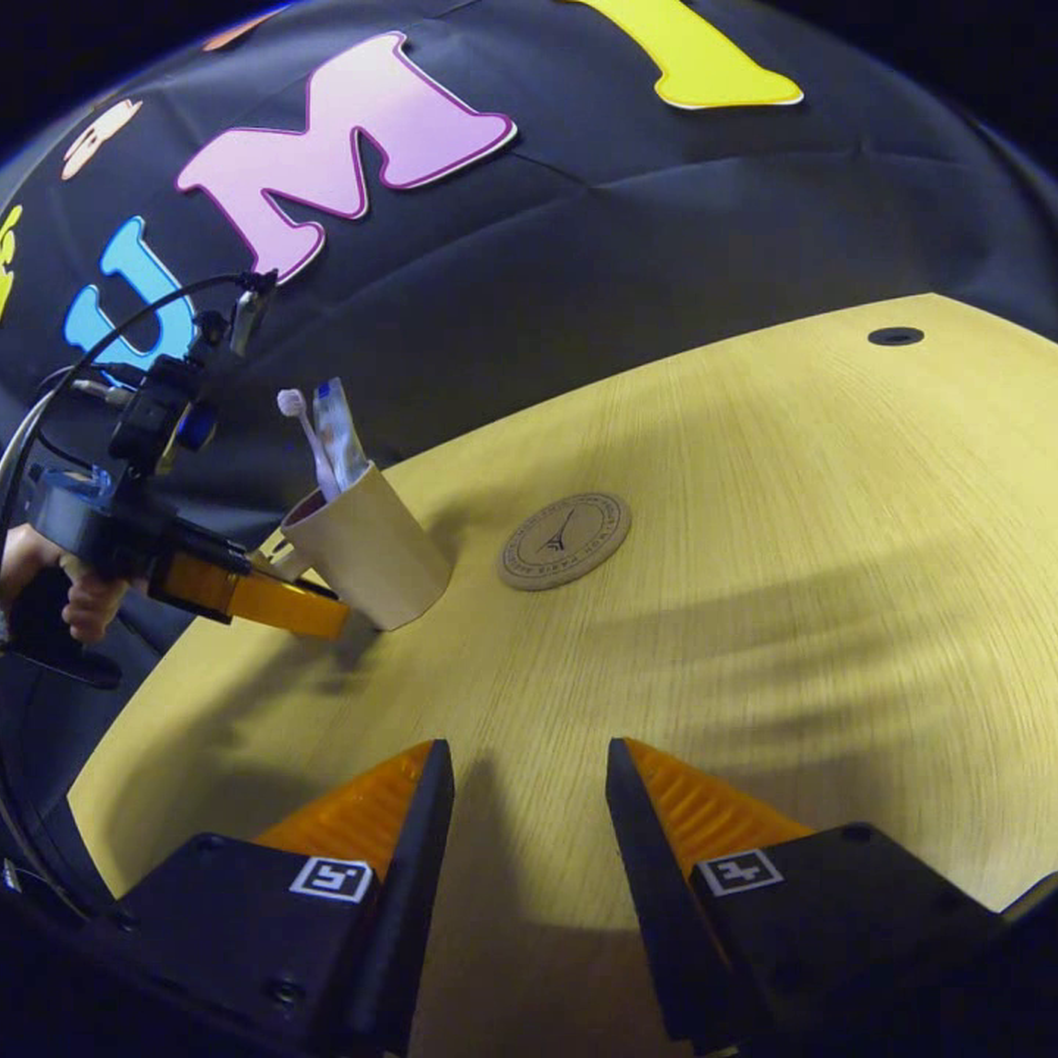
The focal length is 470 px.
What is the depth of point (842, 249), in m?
0.323
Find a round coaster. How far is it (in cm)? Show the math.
Location: (566, 538)
Opposite edges: (502, 578), (625, 504)
Size in the image = √((625 − 502)² + (578 − 504)²) = 144 px
True size ≈ 9.5 cm
Depth = focal length × true size / size in the image = 470 × 9.5 / 144 = 31.0 cm
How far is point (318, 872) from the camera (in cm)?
6.6
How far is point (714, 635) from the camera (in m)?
0.181
